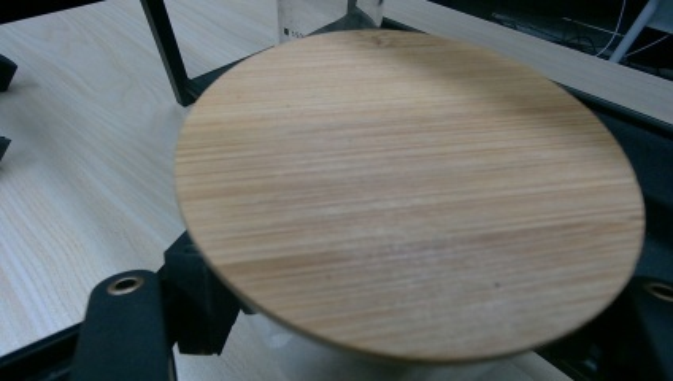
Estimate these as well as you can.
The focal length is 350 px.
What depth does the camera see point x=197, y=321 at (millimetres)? It's roughly 79 mm from the lens.
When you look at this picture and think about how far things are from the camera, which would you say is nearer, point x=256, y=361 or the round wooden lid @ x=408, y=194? The round wooden lid @ x=408, y=194 sits closer.
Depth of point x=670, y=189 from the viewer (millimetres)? Around 201 mm.
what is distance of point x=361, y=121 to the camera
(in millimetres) Depth: 76 mm.
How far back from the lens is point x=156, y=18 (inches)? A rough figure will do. 8 in.
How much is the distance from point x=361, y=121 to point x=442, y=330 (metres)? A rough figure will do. Roughly 0.05 m in a straight line.
